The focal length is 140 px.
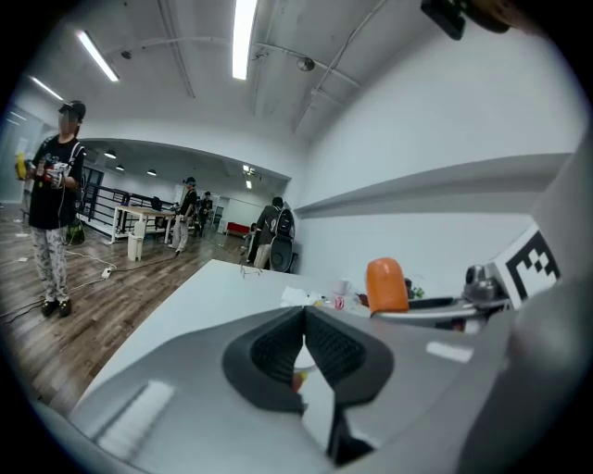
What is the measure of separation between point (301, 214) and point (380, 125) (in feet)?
5.854

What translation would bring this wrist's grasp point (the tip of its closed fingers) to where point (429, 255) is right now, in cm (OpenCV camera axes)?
(62.4, 3.3, 42.1)

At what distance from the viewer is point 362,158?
3.107 ft

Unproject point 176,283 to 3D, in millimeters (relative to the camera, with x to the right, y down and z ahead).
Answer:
(-1505, 573, 1346)

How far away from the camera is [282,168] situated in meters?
2.441

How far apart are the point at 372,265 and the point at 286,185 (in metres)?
2.772

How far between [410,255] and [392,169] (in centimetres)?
49.1

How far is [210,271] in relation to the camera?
60.2cm

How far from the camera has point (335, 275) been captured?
1.185m

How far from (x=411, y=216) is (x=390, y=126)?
2.067ft

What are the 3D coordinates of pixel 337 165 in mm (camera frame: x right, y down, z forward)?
(396, -742, 1318)

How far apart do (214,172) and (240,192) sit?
3.523 ft

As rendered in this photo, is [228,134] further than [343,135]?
Yes

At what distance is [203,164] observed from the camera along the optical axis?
3.638 m

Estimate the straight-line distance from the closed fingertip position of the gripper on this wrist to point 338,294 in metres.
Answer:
0.734

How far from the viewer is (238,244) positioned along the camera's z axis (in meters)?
4.269

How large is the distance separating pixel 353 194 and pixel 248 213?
3808 mm

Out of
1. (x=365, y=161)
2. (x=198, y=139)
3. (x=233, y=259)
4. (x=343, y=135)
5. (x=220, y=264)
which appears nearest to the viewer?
(x=220, y=264)

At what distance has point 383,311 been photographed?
11.7 cm

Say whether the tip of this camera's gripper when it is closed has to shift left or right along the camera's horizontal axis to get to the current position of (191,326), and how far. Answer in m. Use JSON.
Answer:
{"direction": "left", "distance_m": 0.273}

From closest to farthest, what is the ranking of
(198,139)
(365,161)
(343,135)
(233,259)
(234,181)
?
(365,161) < (343,135) < (198,139) < (233,259) < (234,181)

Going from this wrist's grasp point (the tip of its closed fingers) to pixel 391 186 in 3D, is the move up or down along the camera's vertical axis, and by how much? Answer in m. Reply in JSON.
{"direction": "up", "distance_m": 0.365}

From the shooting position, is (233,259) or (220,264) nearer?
(220,264)

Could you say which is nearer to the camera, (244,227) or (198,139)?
(198,139)

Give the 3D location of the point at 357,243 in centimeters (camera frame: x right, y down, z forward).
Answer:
(45.4, 4.6, 104.8)

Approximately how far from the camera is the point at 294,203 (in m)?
2.572

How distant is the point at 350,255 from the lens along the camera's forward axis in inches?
42.60
